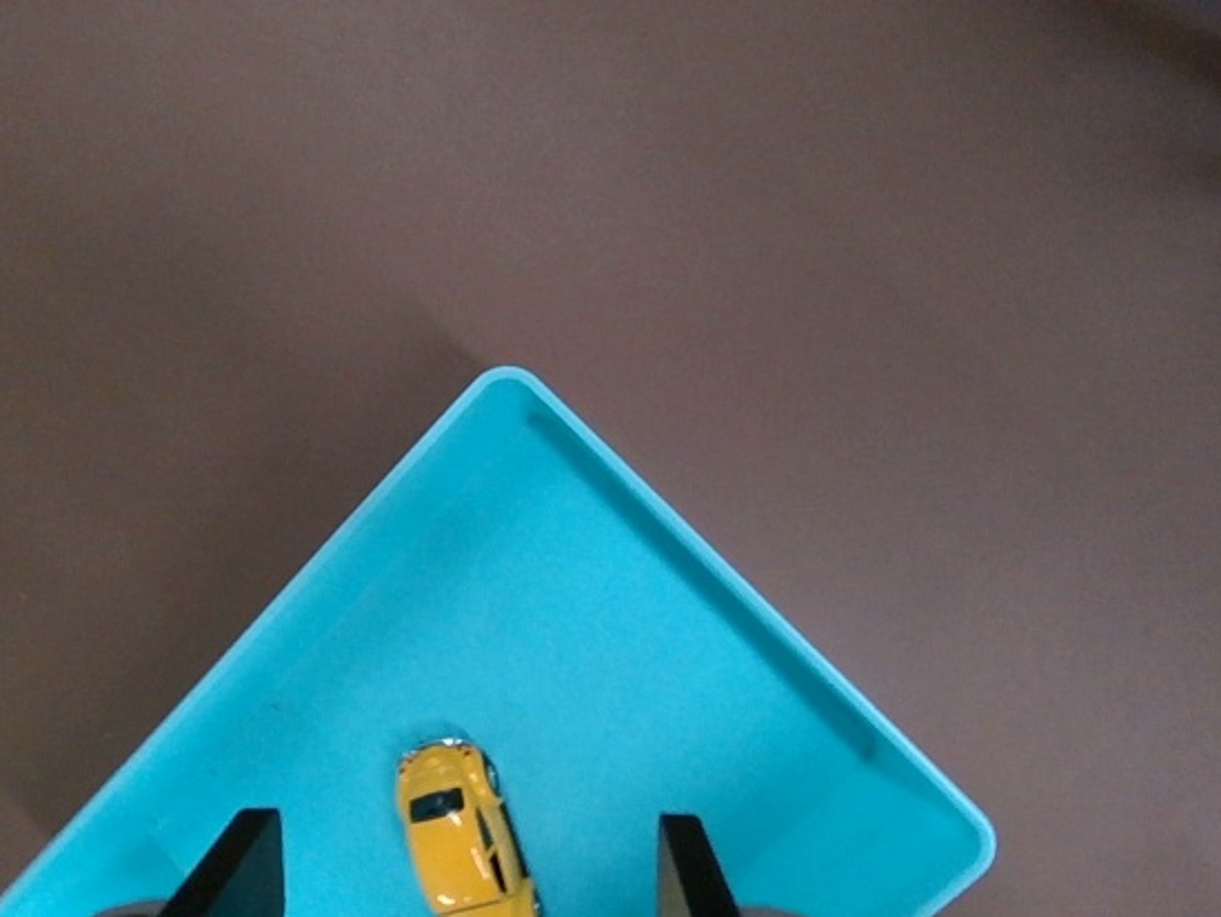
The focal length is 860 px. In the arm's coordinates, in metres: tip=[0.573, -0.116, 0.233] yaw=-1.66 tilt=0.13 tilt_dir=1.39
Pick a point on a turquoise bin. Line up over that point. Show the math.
Turquoise bin: at (513, 600)
Going straight down, the gripper lands at: (568, 612)
Offset right in the image ≈ -0.025 m
Offset up in the image ≈ 0.005 m
Image right, in the arm's axes = (cos(yaw), sin(yaw)) = (cos(-1.66), sin(-1.66)) = (-0.089, -0.996)
Image up, in the arm's axes = (-sin(yaw), cos(yaw)) = (0.996, -0.089)
Move = offset right × image right + offset up × image up = -0.025 × (-0.089, -0.996) + 0.005 × (0.996, -0.089) = (0.007, 0.024) m
Goal = tip + move = (0.573, -0.116) + (0.007, 0.024) = (0.580, -0.092) m
Length of the move = √(0.007² + 0.024²) = 0.025 m
Lined up already (within 0.02 m)? 0.025 ≥ 0.02, so no
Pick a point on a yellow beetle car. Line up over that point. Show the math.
Yellow beetle car: at (473, 878)
Going straight down, the gripper lands at: (568, 612)
Offset right in the image ≈ -0.041 m
Offset up in the image ≈ -0.116 m
Image right, in the arm's axes = (cos(yaw), sin(yaw)) = (cos(-1.66), sin(-1.66)) = (-0.089, -0.996)
Image up, in the arm's axes = (-sin(yaw), cos(yaw)) = (0.996, -0.089)
Move = offset right × image right + offset up × image up = -0.041 × (-0.089, -0.996) + (-0.116) × (0.996, -0.089) = (-0.112, 0.051) m
Goal = tip + move = (0.573, -0.116) + (-0.112, 0.051) = (0.461, -0.065) m
Length of the move = √((-0.112)² + 0.051²) = 0.123 m
Lined up already (within 0.02 m)? 0.123 ≥ 0.02, so no
